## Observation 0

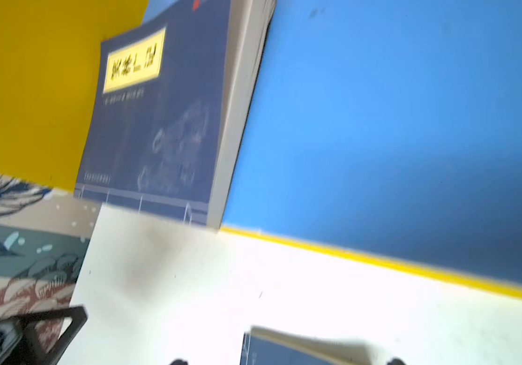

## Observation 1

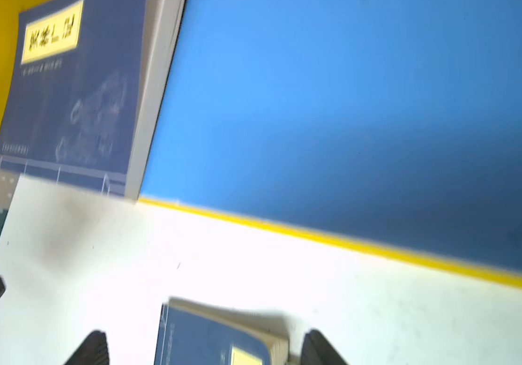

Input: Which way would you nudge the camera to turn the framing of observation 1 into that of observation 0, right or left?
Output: left
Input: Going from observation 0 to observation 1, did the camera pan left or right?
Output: right
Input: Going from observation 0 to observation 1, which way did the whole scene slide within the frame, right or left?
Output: left
